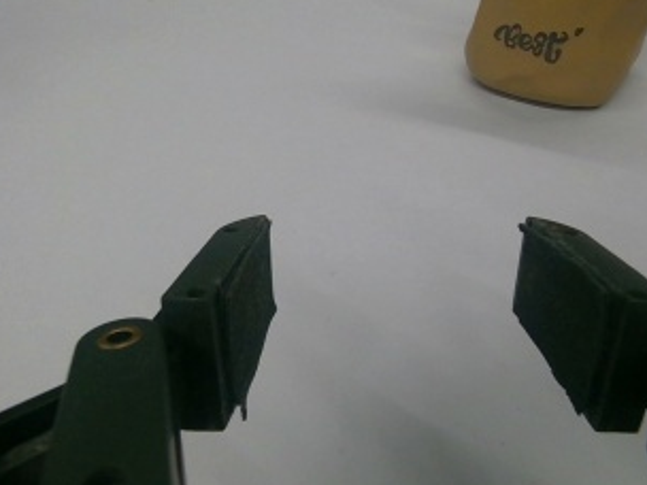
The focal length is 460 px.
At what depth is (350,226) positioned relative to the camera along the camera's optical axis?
191 millimetres

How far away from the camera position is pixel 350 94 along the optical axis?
0.26m

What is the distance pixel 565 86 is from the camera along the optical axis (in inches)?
8.01

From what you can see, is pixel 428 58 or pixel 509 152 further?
pixel 428 58

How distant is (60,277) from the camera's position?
201 mm

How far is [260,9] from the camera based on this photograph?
368 millimetres

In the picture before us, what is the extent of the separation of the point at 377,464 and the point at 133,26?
0.39 m

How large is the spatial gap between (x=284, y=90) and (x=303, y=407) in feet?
0.64

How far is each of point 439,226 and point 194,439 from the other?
114mm

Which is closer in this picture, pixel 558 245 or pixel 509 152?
pixel 558 245

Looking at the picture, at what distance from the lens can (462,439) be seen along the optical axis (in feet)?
0.42

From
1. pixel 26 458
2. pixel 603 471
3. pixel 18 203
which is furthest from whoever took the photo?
pixel 18 203

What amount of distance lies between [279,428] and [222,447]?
1.8cm

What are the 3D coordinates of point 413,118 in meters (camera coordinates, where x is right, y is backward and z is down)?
(0.047, -0.234, -0.064)

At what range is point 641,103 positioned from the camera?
210mm

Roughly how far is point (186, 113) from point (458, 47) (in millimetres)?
168

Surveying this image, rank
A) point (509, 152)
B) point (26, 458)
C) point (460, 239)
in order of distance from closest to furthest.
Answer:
1. point (26, 458)
2. point (460, 239)
3. point (509, 152)

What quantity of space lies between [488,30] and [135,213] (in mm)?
187

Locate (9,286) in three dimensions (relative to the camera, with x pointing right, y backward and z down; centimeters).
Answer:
(-13.1, -20.3, 1.8)

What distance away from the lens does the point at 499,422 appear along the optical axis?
12.8cm

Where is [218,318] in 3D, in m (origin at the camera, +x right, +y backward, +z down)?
(-0.016, -0.075, 0.012)

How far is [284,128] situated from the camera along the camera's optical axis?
24.8 cm

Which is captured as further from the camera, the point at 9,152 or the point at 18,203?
the point at 9,152
